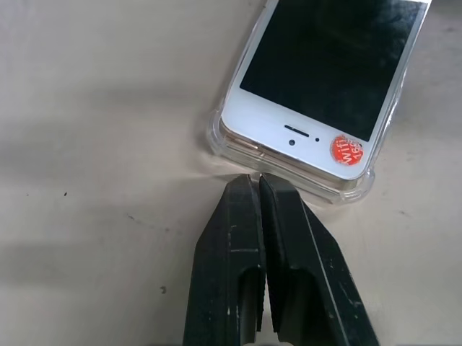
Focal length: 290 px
Question: For the round red sticker, is its width over 2.8 cm? Return a boolean.
Answer: false

Question: Looking at this photo, what's the depth of the round red sticker? Roughly is fine.
Answer: 10 cm

